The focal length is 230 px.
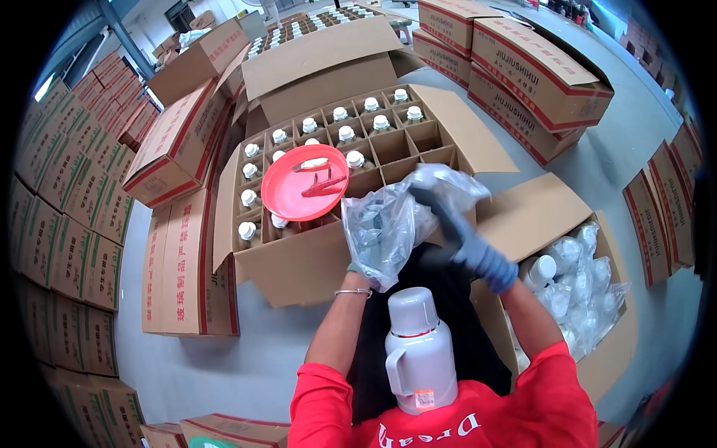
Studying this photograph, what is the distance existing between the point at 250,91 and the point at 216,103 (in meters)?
0.526

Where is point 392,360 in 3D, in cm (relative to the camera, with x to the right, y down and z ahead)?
(5.1, 21.1, 30.3)

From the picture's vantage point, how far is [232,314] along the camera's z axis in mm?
887

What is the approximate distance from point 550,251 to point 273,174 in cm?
90.1

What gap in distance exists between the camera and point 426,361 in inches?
12.68

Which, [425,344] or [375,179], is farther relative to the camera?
[375,179]

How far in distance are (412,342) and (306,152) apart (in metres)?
0.547

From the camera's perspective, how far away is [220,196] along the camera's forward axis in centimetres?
80.8

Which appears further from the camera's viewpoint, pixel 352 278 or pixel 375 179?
pixel 375 179

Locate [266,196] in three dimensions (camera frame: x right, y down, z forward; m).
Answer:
(-0.242, -0.068, 0.556)

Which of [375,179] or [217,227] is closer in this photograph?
[375,179]

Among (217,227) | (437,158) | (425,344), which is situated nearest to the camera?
(425,344)

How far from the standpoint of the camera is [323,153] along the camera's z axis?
61.8 cm

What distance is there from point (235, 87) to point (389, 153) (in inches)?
51.06

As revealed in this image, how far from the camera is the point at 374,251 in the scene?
36.8 centimetres

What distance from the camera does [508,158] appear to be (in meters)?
0.593

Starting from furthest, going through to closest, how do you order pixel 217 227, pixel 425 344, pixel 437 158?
1. pixel 217 227
2. pixel 437 158
3. pixel 425 344

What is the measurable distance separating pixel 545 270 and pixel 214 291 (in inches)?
49.39

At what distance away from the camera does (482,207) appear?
0.662 m

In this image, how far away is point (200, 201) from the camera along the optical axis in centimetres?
88.6

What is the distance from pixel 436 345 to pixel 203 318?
839 millimetres

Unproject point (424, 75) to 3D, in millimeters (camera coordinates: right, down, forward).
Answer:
(480, -1091, 1388)

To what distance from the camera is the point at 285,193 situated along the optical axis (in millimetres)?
586
